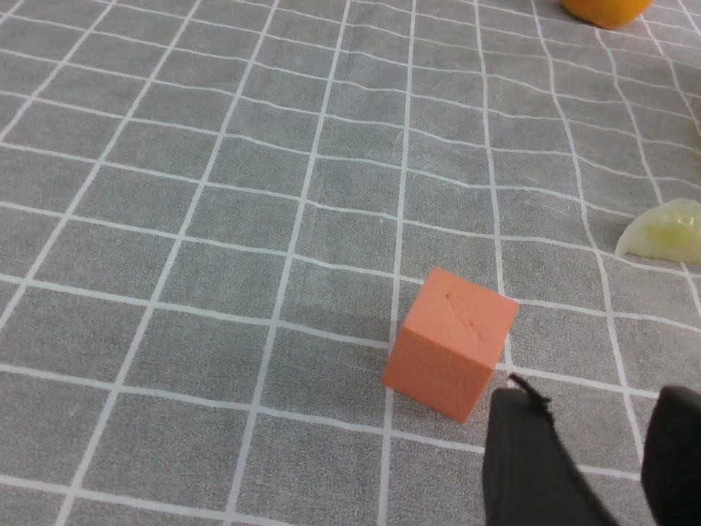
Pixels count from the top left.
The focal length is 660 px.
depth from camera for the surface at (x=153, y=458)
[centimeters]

It's roughly 22 cm from the lens.

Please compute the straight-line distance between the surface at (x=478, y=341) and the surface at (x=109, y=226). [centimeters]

Around 17 cm, point to point.

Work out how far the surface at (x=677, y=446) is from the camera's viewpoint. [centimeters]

10 cm from the camera.

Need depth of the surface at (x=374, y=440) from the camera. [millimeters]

Close to 234 mm.

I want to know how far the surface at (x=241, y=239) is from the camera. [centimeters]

The camera is 30 cm from the surface at (x=241, y=239).

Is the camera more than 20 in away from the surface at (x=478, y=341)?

No

